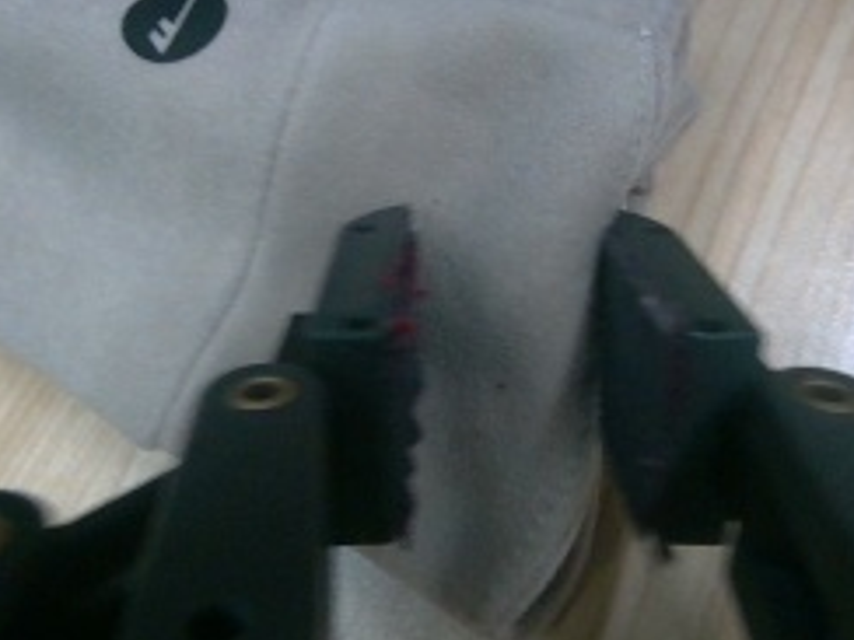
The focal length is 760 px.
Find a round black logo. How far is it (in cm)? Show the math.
Location: (176, 19)
Edge pixels: (124, 24), (222, 24)
Apparent size = 222 - 124 = 98 px
Physical size ≈ 1.6 cm
Distance from the camera = focal length × physical size / apparent size = 760 × 1.6 / 98 = 12.4 cm
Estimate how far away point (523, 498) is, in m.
0.092
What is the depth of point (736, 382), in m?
0.072
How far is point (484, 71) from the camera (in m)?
0.104
